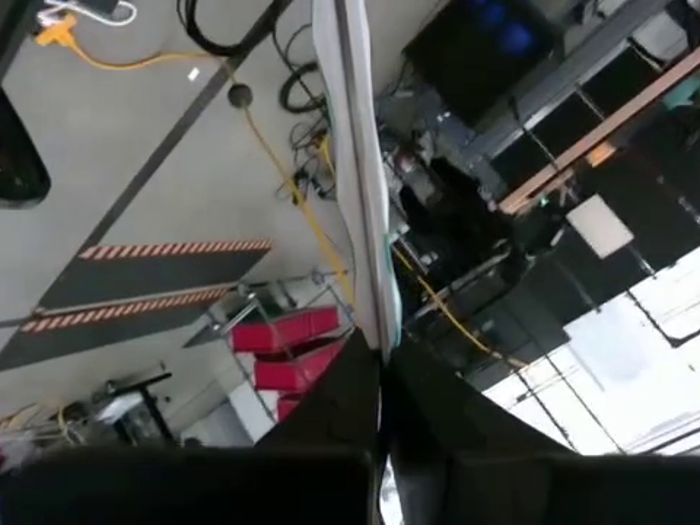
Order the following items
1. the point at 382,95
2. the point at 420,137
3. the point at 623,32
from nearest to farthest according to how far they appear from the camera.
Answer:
the point at 623,32
the point at 382,95
the point at 420,137

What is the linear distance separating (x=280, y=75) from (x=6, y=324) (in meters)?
1.63

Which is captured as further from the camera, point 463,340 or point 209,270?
point 209,270

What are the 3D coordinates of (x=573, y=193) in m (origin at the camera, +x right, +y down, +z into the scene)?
(1.031, -0.320, 2.227)

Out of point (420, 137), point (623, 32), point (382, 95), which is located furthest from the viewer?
point (420, 137)

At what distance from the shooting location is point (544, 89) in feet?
6.76

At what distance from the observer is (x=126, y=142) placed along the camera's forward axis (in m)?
1.55

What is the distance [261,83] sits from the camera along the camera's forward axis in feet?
5.70

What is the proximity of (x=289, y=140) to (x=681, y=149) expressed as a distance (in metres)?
1.89

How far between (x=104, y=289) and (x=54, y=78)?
1.32 meters

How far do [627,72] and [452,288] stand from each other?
1244 mm

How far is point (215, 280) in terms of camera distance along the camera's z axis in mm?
3035

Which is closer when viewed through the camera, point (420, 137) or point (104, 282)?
point (104, 282)

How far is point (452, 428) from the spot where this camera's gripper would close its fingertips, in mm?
47

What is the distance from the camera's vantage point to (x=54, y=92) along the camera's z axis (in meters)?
1.23

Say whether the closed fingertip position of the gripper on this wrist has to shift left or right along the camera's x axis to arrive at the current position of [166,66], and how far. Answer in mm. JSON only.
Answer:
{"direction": "left", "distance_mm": 563}

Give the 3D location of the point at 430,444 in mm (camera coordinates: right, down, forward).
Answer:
(11, 25, 66)

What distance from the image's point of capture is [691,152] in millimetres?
2334

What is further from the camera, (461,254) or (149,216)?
(461,254)

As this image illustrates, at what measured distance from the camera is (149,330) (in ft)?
10.05

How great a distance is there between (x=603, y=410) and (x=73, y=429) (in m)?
3.67

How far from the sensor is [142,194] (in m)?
1.84

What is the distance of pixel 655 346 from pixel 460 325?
3.974ft

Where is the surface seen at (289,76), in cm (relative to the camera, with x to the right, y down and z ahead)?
(-23.4, -71.1, 179.1)

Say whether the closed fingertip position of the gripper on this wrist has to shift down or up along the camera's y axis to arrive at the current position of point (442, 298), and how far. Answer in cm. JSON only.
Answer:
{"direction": "down", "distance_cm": 16.3}

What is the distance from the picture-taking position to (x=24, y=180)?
31.2cm

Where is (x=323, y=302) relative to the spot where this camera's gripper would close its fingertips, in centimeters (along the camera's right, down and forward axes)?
(-26.2, 35.1, 423.9)
